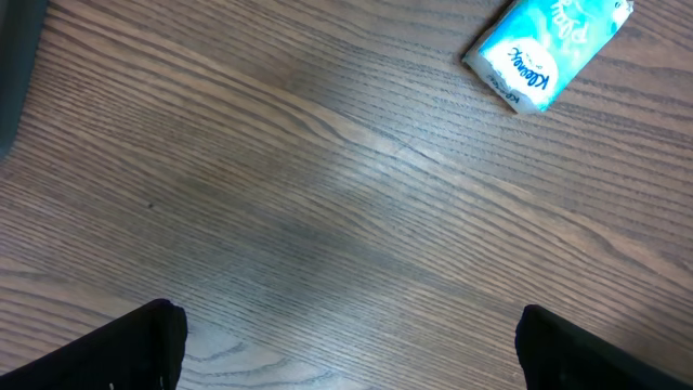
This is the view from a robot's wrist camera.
**I want to touch the tissue pack. How should I move, in my own frame?**
Along the gripper's own axes, the tissue pack is offset from the fingertips by 10.3 cm to the right, 6.2 cm up and 13.3 cm forward.

